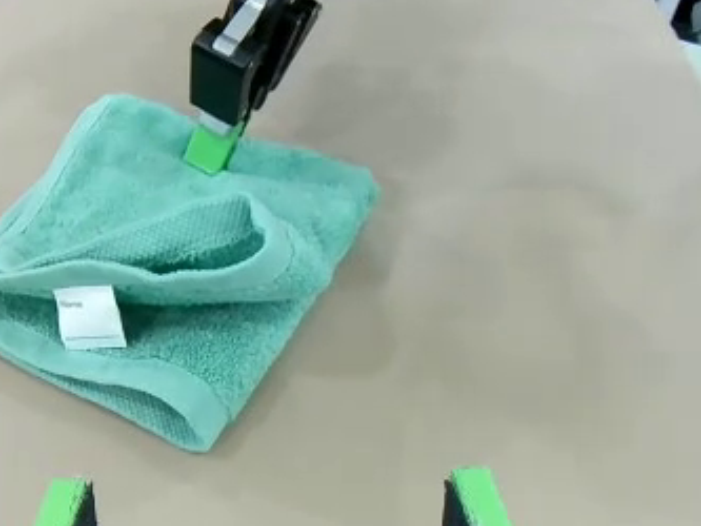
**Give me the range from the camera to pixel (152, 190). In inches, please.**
Pixel (152, 190) sits about 15.9 in away.

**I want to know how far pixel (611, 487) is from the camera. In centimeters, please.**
About 33.6 cm from the camera.

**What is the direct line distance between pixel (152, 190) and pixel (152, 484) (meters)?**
0.167 m

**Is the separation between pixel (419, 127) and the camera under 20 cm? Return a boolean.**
false

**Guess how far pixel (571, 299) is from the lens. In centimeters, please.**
I'd estimate 40.8 cm.

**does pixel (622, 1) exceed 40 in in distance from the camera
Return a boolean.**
false

